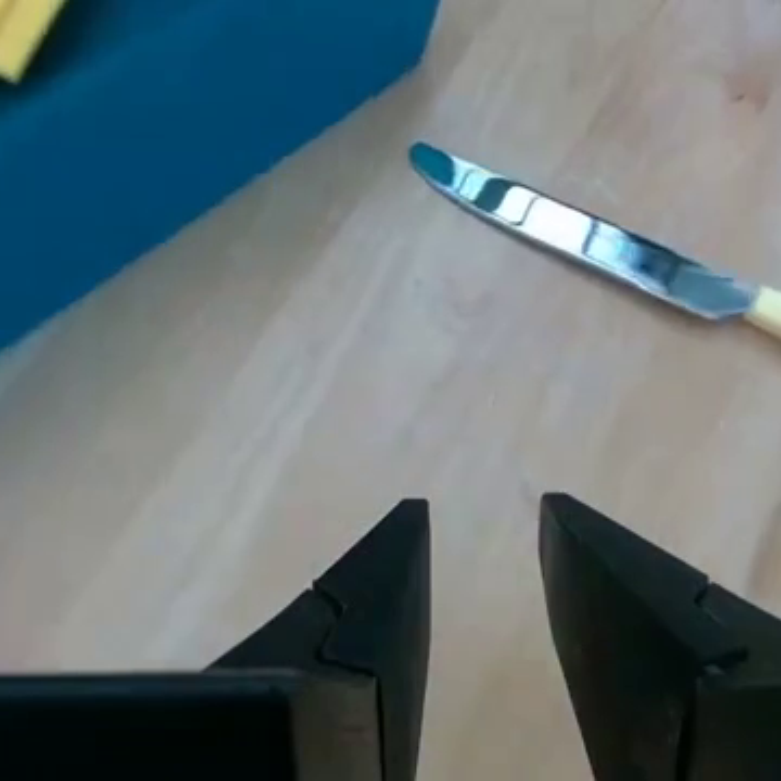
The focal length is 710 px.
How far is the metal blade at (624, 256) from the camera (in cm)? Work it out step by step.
Actual size ≈ 10.3 cm
Edges: (412, 163), (746, 310)
Apparent size = √((746 - 412)² + (310 - 163)²) = 365 px
Depth = focal length · actual size / apparent size = 710 · 10.3 / 365 = 20.0 cm
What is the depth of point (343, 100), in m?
0.202
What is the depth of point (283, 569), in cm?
16.6
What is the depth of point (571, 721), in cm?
16.0
